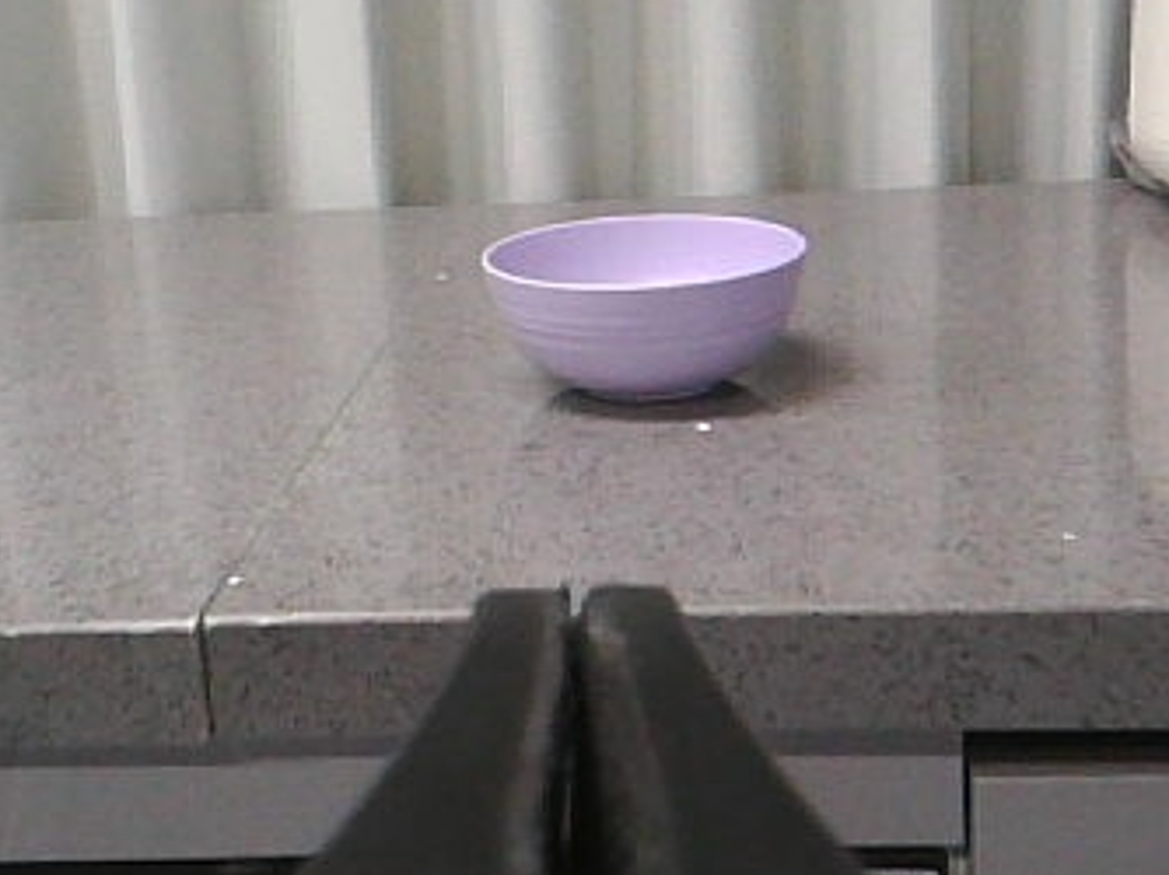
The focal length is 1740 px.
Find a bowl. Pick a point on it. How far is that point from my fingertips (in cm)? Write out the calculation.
Where the fingertips would meet: at (583, 714), depth ~ 12.0 cm
Bowl: at (631, 302), depth ~ 65.0 cm
Ahead = object depth - fingertip depth = 65.0 - 12.0 = 53.0 cm
Right of the fingertips ~ 1.8 cm
Down from the fingertips ~ -2.2 cm
Straight-line distance = sqrt(ahead**2 + right**2 + down**2) = sqrt(53.0**2 + 1.8**2 + (-2.2)**2) = 53.1 cm
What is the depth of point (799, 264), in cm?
68.8
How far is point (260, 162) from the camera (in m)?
1.185
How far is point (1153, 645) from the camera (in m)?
0.501
